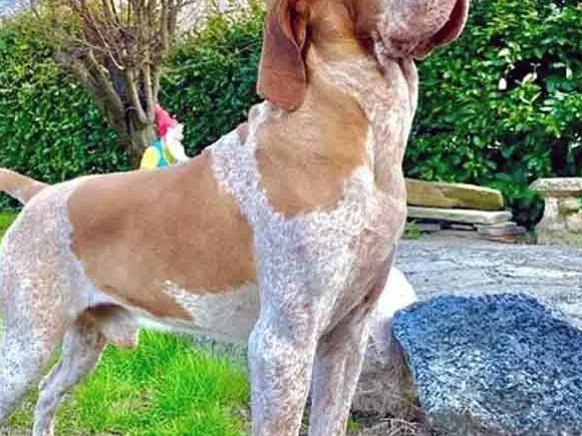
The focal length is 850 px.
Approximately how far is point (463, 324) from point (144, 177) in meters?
1.50

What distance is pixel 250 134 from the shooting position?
2.17m

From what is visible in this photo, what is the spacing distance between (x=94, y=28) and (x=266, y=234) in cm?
582

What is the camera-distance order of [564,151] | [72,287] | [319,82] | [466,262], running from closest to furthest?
[319,82], [72,287], [466,262], [564,151]

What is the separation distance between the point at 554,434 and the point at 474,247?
3.85 m

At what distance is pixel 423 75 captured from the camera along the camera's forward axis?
25.3 feet

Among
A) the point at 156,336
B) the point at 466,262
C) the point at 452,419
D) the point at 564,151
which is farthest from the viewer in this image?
the point at 564,151

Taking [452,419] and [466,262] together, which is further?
[466,262]

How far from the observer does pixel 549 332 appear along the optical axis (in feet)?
10.5

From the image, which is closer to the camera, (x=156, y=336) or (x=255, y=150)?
(x=255, y=150)

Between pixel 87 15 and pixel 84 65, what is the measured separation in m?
0.89

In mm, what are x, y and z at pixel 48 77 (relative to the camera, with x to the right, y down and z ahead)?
(-3026, -1758, 10512)

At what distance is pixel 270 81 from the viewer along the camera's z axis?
2.04 m

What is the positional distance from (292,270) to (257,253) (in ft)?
0.43

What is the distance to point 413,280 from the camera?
16.2 feet

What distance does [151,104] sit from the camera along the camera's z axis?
7.99 metres

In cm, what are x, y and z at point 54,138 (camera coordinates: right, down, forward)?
(-300, -101, 1067)

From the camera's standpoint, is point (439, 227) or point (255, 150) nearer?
point (255, 150)

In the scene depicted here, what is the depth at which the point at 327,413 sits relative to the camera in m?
2.39

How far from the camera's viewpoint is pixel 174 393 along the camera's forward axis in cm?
364

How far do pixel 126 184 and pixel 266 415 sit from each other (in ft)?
2.67

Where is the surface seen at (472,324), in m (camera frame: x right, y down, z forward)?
(0.69, 0.41, 3.34)

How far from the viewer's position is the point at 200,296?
7.49ft
